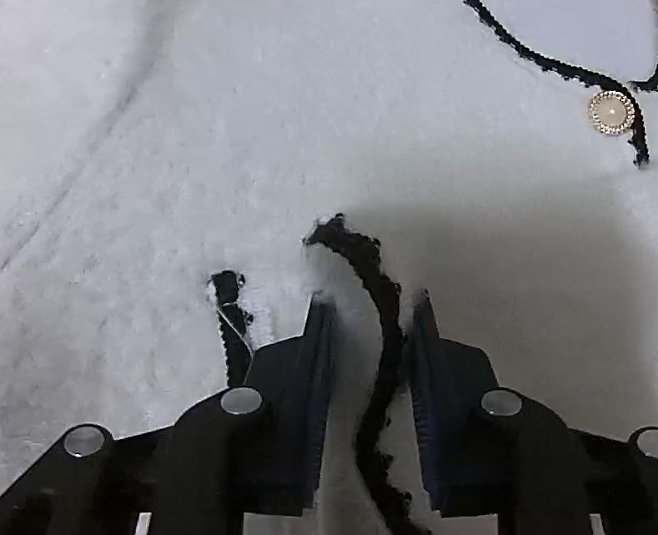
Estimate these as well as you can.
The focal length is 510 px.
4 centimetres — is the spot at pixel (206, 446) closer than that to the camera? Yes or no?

No

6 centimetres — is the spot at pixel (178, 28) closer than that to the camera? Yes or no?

No

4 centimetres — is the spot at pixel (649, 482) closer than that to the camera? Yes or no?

No

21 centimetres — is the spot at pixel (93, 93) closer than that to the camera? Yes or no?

Yes

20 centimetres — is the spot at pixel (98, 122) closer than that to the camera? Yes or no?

Yes

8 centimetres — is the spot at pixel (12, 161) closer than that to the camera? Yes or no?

No

